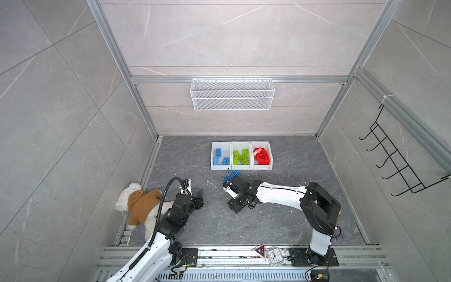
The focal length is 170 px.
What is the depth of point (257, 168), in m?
1.026
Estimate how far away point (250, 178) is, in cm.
100.9
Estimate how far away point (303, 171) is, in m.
1.046
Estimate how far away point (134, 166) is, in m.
1.021
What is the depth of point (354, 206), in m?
0.947
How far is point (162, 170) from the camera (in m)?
1.046
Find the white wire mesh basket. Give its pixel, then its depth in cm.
(250, 96), 90.0 cm
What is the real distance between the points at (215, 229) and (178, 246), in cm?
21.4
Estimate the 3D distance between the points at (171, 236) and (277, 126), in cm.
95.3
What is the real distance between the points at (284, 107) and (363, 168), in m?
0.544
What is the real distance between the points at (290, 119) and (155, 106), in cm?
89.8
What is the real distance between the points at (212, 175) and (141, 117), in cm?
59.3
